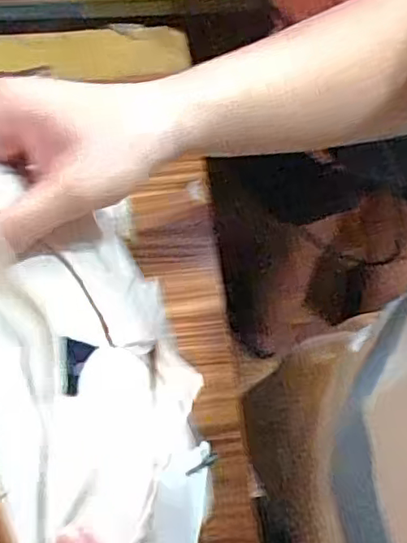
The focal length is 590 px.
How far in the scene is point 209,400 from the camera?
0.520 metres

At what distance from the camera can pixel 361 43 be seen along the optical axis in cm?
36.0

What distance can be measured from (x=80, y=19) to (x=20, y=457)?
2.413ft

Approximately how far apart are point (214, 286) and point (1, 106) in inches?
13.31

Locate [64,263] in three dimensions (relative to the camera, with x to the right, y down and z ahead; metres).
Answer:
(-0.074, -0.005, 0.313)

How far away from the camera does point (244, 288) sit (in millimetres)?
1010

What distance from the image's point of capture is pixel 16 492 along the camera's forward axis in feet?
0.752

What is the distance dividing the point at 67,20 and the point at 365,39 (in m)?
0.584

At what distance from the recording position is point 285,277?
3.337 feet

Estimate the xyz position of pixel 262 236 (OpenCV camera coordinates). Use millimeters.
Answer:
(95, -60, 976)

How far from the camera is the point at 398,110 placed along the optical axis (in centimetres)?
38.2

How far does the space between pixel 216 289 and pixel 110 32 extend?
1.323 feet

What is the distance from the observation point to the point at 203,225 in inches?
23.77

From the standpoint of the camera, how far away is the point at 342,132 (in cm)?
38.2

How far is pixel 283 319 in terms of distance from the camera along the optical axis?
3.384 ft

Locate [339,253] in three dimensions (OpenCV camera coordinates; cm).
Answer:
(22.2, -3.4, 100.4)
